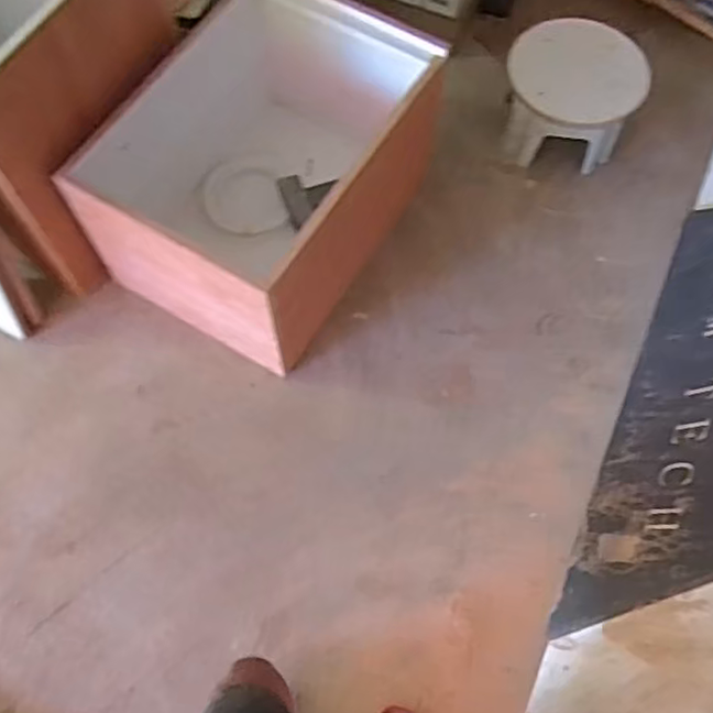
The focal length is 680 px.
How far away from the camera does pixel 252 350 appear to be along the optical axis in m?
1.447

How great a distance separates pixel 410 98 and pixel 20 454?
1121mm

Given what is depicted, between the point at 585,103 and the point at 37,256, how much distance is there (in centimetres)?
129.4

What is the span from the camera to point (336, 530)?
1370mm

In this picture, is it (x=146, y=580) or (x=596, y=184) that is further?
(x=596, y=184)

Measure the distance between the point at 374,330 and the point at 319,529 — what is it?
0.487 metres

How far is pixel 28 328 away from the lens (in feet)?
5.106

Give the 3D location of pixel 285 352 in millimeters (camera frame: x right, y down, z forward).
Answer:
(-148, -7, 1420)

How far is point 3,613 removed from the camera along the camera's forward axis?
51.75 inches

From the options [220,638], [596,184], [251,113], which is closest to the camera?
[220,638]

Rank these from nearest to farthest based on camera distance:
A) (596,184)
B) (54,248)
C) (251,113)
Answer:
(54,248) < (251,113) < (596,184)

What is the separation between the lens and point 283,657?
1279mm

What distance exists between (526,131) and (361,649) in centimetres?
128.0

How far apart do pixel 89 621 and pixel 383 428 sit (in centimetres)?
71.3

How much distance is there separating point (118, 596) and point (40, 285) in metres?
0.698

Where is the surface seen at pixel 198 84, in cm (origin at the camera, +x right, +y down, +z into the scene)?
(-35.1, -60.3, 155.0)

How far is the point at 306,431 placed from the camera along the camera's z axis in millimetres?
1454

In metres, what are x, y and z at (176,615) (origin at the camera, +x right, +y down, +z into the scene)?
(-0.358, 0.515, 1.319)

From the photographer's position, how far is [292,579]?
1.337 m

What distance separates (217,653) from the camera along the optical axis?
1292 millimetres

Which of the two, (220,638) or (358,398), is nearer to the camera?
(220,638)

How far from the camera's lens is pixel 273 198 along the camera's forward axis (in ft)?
5.497

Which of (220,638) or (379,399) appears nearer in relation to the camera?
(220,638)
